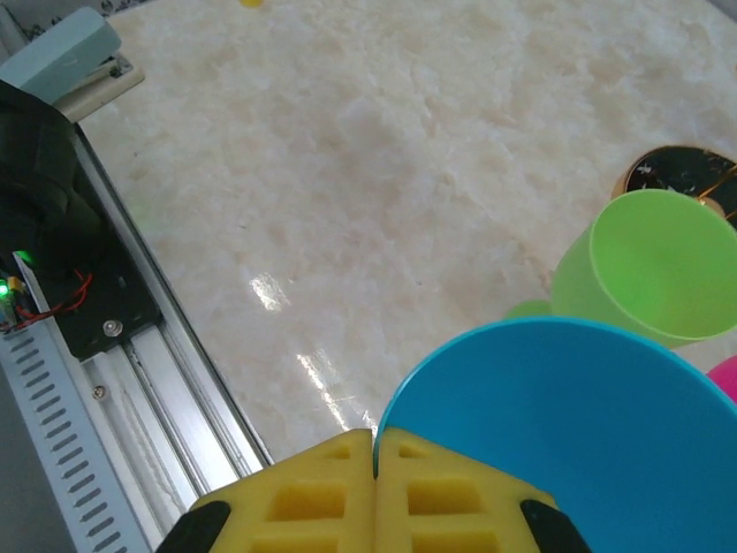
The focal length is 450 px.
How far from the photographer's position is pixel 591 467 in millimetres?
120

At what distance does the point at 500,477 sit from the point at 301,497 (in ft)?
0.10

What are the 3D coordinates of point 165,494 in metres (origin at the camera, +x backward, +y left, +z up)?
(-0.317, 0.144, -0.151)

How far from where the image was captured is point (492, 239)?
41.1 cm

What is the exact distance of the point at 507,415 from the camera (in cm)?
12.4

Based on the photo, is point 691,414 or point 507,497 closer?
point 507,497

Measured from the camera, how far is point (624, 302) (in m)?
0.29

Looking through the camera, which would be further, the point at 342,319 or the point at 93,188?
the point at 93,188

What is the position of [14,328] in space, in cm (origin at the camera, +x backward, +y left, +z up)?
(-35.2, 27.8, -3.7)

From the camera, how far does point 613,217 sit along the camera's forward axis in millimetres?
250

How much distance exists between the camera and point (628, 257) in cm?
27.8

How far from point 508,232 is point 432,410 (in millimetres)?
331

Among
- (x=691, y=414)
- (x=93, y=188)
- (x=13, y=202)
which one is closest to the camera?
(x=691, y=414)

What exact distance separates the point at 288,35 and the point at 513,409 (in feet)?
1.63

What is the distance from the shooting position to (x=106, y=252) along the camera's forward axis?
1.231 feet

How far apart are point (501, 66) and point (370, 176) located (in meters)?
0.21

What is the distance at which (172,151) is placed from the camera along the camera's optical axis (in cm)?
42.8

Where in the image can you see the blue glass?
(576, 427)
